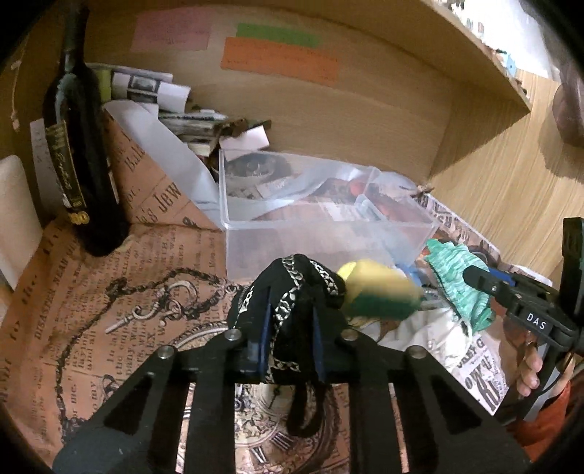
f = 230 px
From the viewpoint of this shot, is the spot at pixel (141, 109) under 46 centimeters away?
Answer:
Yep
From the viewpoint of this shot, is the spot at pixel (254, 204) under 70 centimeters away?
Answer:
Yep
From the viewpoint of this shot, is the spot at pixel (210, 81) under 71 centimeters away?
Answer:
Yep
